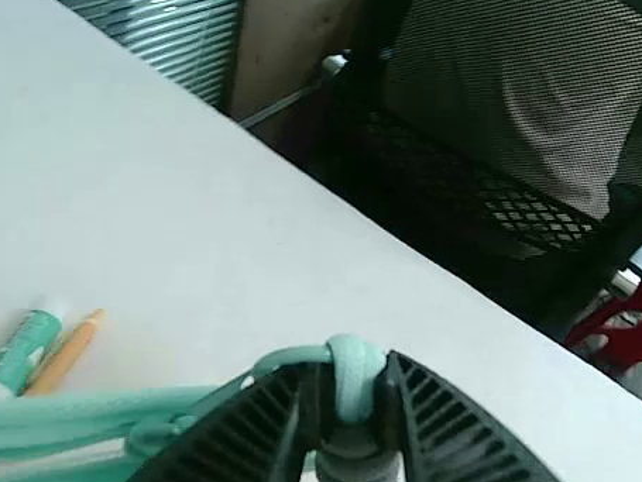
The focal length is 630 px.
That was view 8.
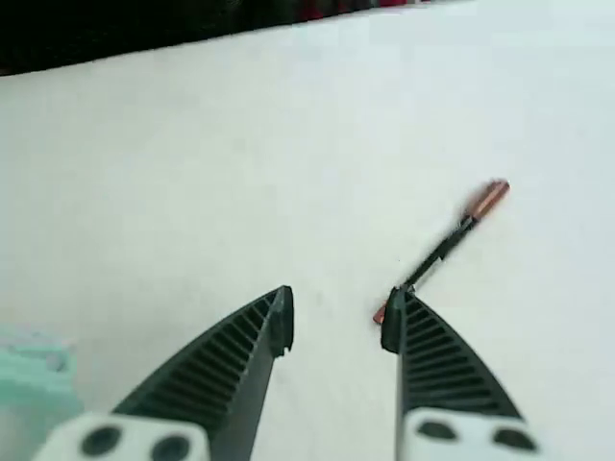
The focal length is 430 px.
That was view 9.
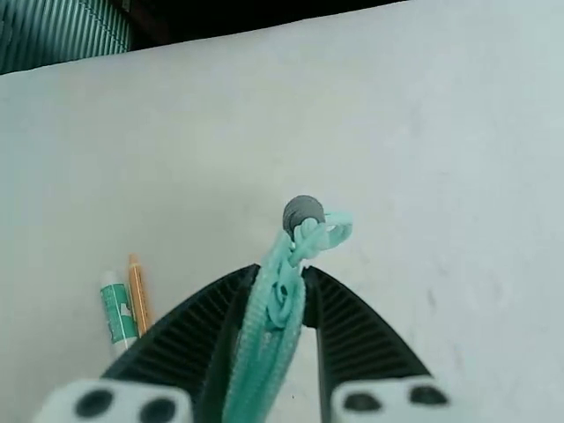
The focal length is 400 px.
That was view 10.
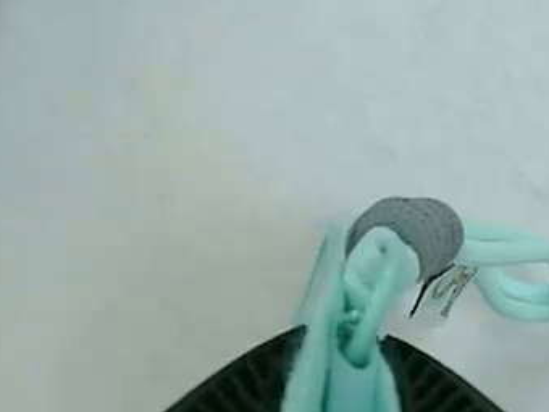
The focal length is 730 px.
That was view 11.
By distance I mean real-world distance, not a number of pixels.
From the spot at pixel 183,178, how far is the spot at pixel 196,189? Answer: 0.008 metres
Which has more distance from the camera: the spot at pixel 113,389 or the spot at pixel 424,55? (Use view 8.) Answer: The spot at pixel 424,55
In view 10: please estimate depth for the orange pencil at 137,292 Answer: 0.346 metres
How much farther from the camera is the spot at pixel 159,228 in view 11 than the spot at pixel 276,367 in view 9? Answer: 0.049 metres
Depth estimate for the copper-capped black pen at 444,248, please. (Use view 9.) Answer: 0.322 metres
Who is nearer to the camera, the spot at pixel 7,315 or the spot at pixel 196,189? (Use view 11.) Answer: The spot at pixel 196,189
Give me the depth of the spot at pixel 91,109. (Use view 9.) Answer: 0.378 metres
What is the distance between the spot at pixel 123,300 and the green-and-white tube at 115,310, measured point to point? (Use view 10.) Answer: 0.011 metres
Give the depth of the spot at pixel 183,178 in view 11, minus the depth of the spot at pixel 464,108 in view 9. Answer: -0.052 metres
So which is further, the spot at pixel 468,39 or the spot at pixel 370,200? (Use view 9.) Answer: The spot at pixel 468,39
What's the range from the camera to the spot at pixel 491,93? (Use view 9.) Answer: 0.391 metres
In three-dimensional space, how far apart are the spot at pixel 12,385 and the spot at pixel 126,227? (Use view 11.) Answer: 0.106 metres
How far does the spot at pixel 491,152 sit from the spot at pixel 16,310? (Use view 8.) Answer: 0.644 metres
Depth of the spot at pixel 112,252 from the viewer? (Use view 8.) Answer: 0.431 metres
